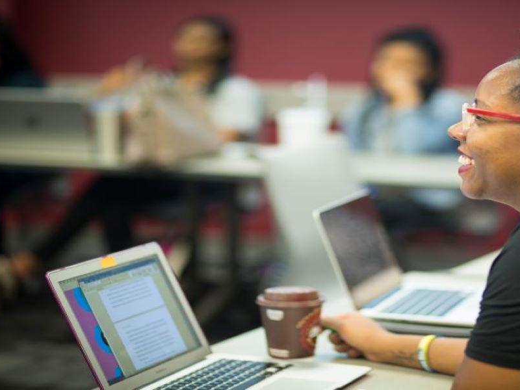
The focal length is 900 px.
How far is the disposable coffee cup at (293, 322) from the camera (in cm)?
157.7
